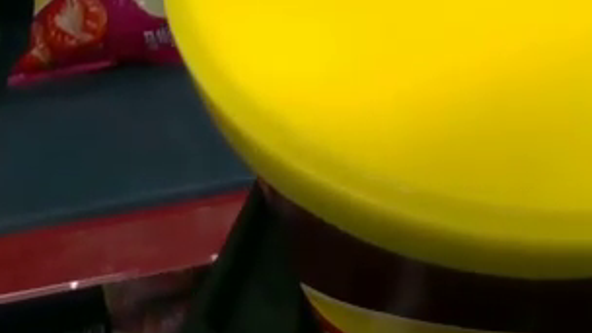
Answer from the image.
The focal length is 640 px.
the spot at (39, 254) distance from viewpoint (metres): 0.383
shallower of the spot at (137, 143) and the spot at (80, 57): spot at (137, 143)
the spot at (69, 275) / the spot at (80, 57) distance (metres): 0.194
